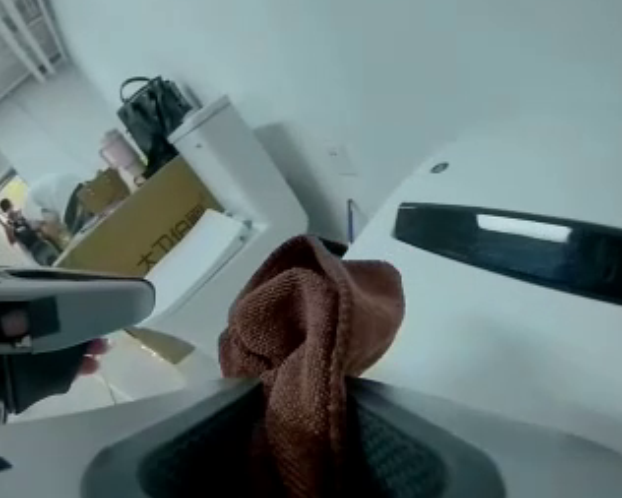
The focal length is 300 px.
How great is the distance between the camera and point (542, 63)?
0.253 m

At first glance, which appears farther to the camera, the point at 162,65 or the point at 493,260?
the point at 162,65

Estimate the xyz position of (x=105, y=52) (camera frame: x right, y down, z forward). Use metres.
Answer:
(-1.356, -1.283, 1.468)

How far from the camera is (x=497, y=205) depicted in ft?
0.748

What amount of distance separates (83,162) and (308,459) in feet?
14.428

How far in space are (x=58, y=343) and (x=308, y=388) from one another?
0.131 meters

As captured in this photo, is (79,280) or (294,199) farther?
(294,199)

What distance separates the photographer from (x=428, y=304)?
24.4 centimetres

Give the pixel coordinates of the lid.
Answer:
(595, 378)

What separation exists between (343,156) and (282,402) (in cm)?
65.1

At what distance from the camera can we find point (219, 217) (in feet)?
2.876

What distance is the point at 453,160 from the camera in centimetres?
30.9

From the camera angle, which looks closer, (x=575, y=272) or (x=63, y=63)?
(x=575, y=272)

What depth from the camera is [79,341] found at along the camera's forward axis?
13.1cm

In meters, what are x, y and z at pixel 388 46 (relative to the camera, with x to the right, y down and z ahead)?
(0.119, -0.301, 0.381)

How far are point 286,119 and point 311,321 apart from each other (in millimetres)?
727

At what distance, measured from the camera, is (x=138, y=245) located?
992 millimetres

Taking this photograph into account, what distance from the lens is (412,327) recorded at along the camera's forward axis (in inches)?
9.49
